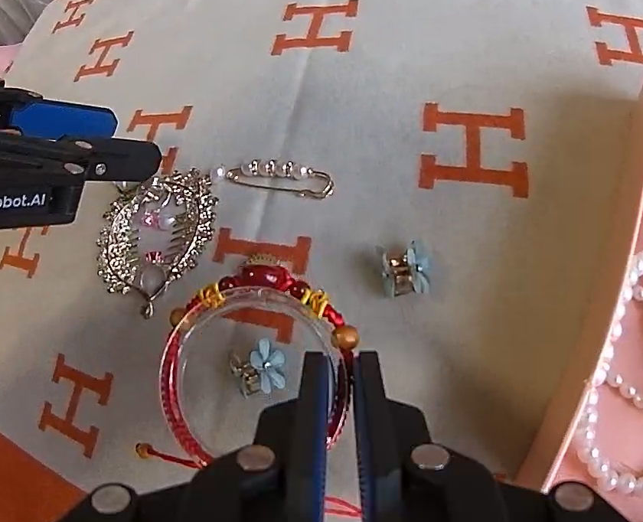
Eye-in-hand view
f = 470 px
the surface at (249, 221) observed depth: 20.7 cm
the surface at (17, 278) to the surface at (77, 53) dist: 19.1 cm
the surface at (51, 293) depth value: 23.3 cm
the surface at (77, 53) distance from viewpoint: 31.5 cm
measured depth of the surface at (294, 197): 20.4 cm
camera-to-surface at (17, 278) distance: 24.8 cm
